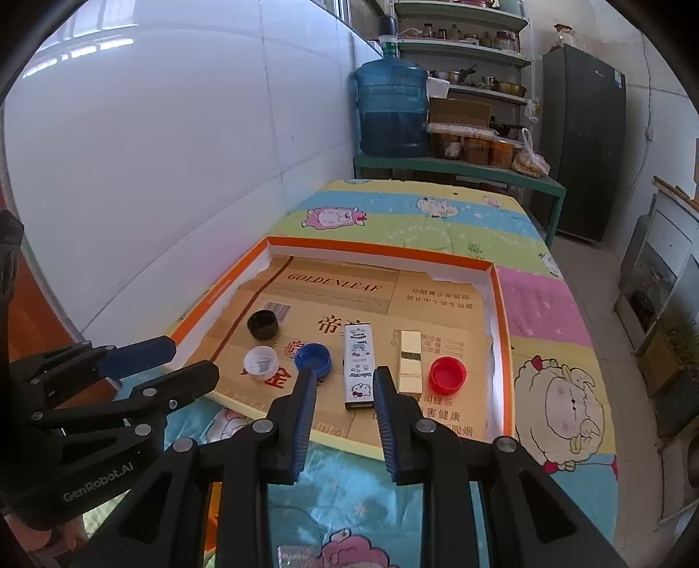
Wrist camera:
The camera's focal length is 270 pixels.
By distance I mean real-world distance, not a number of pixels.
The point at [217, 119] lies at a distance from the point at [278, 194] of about 21.2 cm.
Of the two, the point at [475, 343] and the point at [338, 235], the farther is the point at [338, 235].
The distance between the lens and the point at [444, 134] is 78.9 cm.
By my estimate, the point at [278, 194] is 48.6 cm from the camera.
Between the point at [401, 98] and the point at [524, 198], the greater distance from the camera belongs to the point at [524, 198].
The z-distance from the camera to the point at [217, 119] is 28.7 cm.
